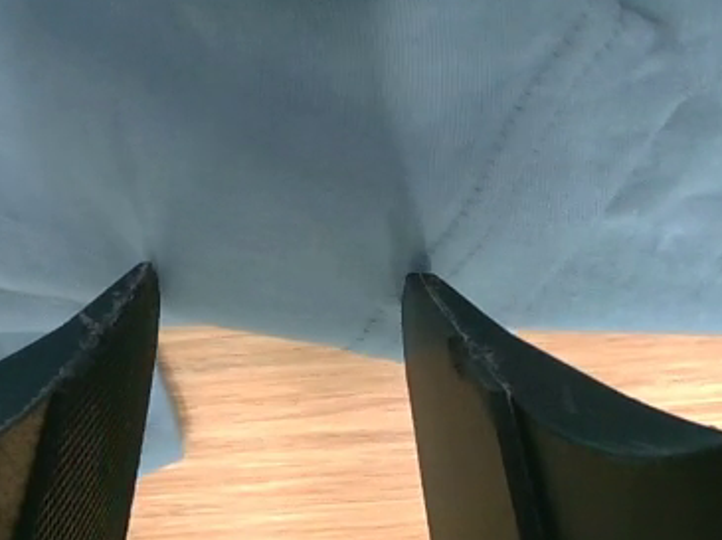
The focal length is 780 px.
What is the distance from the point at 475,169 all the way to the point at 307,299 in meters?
0.046

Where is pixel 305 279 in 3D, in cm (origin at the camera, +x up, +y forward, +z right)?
(-0.2, 16.7, -1.2)

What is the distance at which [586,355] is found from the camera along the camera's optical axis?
0.624ft

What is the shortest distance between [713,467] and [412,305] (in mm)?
99

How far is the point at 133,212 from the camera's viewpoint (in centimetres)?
15.9

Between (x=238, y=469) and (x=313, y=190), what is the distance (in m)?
0.095

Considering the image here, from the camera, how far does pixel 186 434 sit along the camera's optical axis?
0.209 meters

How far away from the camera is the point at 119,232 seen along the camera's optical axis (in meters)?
0.162

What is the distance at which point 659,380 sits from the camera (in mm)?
194

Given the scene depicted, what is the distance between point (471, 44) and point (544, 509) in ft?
0.297

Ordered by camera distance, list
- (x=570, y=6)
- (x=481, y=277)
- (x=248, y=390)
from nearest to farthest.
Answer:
(x=570, y=6), (x=481, y=277), (x=248, y=390)

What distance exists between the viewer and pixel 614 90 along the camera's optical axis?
148 mm

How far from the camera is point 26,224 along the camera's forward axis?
160 millimetres

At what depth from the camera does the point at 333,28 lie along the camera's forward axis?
0.453 ft

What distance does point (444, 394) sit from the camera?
11.6cm

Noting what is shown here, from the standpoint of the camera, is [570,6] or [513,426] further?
[570,6]

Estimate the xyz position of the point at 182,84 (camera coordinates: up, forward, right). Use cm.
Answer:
(3.6, 14.5, -3.4)

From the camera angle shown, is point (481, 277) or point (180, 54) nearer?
point (180, 54)

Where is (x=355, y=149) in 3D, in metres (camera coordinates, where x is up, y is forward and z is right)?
(0.024, 0.152, -0.001)

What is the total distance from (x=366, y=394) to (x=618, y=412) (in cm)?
11.7

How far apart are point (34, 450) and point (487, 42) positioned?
0.337 feet

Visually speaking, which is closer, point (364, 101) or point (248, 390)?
point (364, 101)

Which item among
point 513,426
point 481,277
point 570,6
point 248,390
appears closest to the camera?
point 513,426
